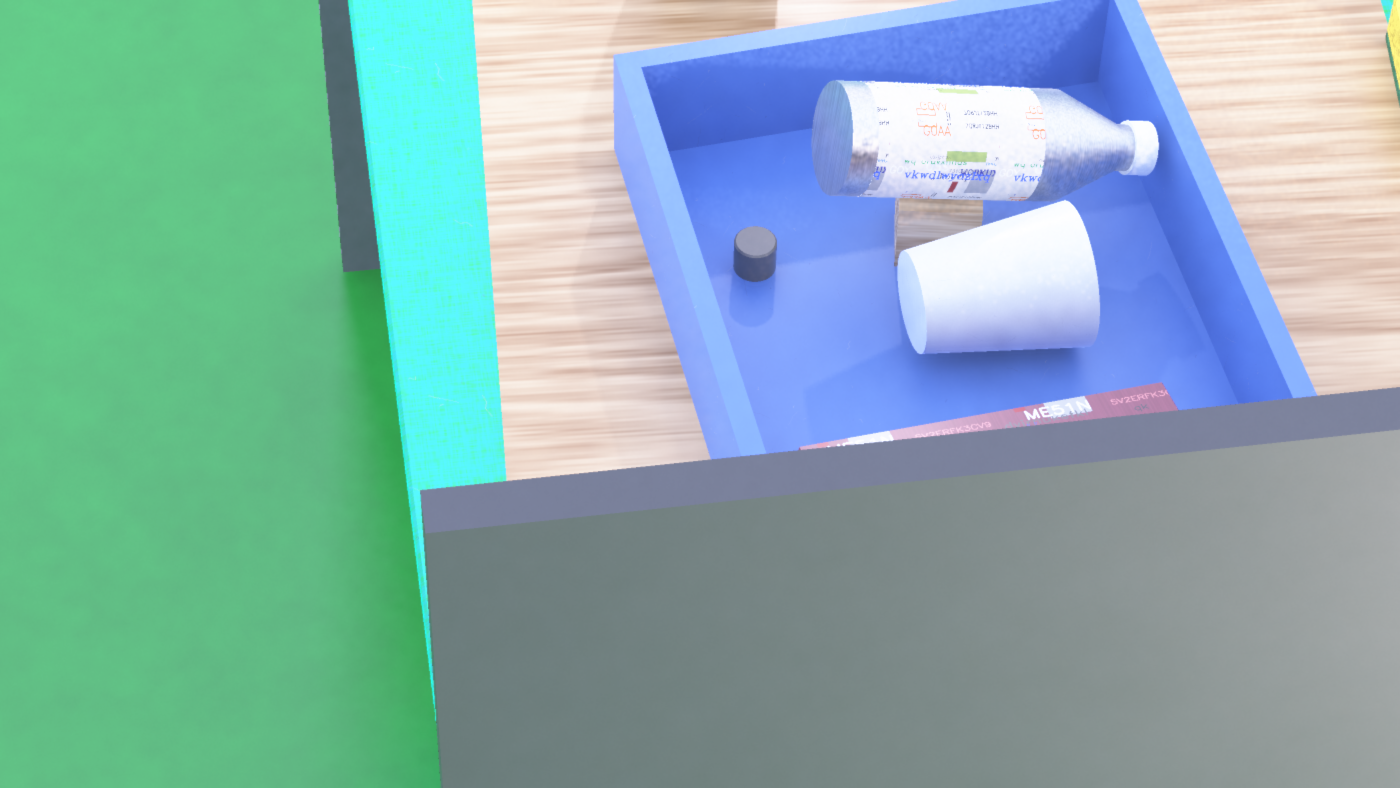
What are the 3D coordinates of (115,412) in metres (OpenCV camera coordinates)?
(-0.477, 0.015, 2.906)

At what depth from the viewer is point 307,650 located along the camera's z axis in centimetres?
275.8

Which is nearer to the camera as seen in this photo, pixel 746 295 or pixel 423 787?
pixel 746 295

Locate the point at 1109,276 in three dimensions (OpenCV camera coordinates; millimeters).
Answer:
(228, -66, 1987)

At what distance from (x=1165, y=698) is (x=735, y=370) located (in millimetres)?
463

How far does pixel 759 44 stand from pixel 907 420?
0.780 feet

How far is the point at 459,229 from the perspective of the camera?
2.006m

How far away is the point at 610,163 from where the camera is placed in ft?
6.691

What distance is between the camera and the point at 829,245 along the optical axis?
6.555 ft

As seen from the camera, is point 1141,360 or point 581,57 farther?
point 581,57

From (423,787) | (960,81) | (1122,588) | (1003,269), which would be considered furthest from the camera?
(423,787)

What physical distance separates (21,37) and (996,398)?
150.1 centimetres

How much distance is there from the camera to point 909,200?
6.425ft

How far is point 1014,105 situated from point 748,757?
607 mm

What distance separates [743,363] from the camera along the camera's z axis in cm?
194.2

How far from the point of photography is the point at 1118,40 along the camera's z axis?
6.661 ft

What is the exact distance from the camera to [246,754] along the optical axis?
2696 millimetres

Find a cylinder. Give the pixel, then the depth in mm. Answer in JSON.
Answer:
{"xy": [755, 253], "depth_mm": 1964}
